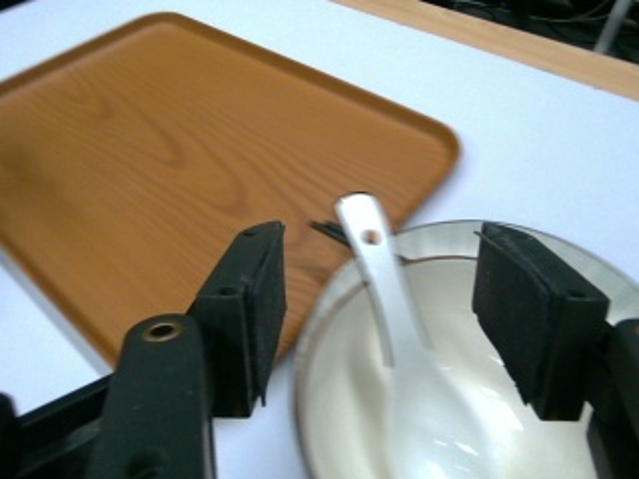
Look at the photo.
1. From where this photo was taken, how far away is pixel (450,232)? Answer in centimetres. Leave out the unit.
24.0
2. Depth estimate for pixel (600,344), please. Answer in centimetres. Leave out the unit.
7.1
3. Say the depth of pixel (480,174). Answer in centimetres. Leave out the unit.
30.1
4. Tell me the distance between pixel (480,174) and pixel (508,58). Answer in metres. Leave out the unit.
0.162
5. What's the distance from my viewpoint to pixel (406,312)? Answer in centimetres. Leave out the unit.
16.8
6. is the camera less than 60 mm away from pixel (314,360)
No.
